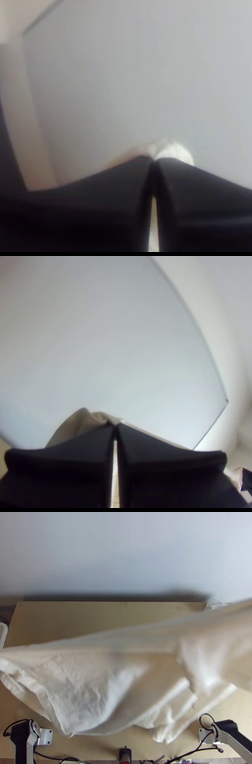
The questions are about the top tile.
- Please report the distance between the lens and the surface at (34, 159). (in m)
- 1.567 m
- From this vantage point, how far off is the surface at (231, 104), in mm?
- 669 mm
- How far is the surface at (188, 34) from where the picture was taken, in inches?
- 27.3 in
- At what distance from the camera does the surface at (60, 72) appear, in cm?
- 113.3 cm
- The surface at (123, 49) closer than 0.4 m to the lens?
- no
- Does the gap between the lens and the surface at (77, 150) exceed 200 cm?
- no
